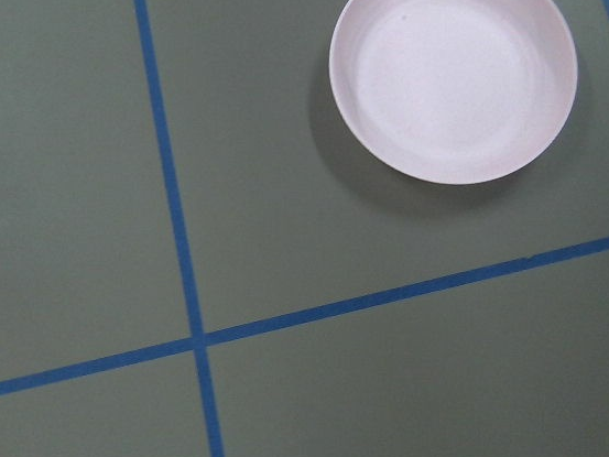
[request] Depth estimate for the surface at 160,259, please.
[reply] 41.7 cm
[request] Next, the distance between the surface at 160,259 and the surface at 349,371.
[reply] 17.7 cm
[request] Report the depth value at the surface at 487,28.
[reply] 44.4 cm
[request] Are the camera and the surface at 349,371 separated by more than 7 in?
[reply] yes
